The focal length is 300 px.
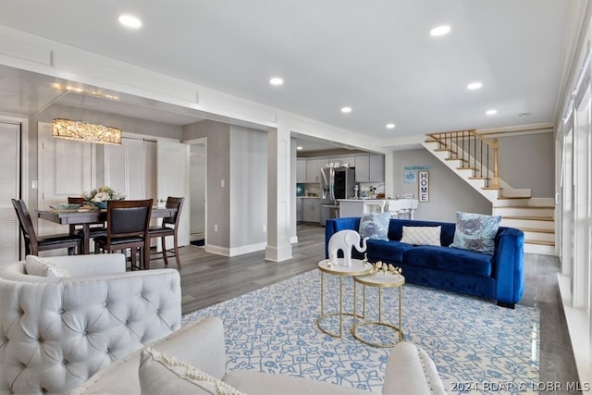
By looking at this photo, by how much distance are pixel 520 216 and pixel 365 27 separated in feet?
18.6

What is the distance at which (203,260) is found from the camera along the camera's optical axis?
4.95 m

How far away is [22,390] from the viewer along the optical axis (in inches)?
46.7

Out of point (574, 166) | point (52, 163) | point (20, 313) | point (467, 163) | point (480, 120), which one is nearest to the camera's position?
point (20, 313)

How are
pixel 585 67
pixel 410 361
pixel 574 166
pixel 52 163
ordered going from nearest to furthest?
1. pixel 410 361
2. pixel 585 67
3. pixel 574 166
4. pixel 52 163

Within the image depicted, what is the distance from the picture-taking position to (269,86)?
3.84 metres

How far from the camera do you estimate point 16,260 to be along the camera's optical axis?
15.1 ft

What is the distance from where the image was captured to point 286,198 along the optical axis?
5.16 meters

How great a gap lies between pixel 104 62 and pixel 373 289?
3723mm

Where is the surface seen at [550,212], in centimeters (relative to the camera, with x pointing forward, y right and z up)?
(603, 511, -30)

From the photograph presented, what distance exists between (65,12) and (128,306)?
7.53ft

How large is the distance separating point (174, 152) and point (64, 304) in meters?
5.11

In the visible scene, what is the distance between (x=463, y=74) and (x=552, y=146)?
14.7ft

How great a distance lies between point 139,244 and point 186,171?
8.68ft

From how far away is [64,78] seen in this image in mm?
2734

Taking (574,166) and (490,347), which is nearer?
(490,347)

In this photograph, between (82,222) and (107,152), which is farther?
(107,152)

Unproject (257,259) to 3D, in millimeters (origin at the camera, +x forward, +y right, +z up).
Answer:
(5039, -644, -1039)

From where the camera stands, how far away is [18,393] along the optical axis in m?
1.19

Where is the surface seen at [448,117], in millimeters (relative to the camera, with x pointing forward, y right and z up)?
(5457, 2764, 1462)

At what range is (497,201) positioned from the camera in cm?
625

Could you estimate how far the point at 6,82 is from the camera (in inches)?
132

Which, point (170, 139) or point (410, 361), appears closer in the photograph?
point (410, 361)
